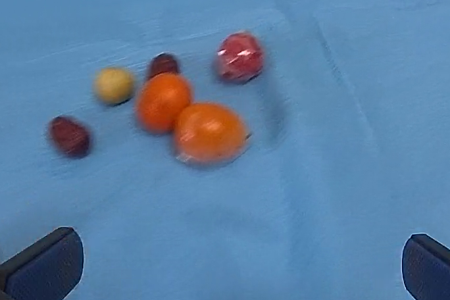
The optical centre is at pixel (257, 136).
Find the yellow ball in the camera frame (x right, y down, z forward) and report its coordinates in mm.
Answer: (-85, -22, 315)
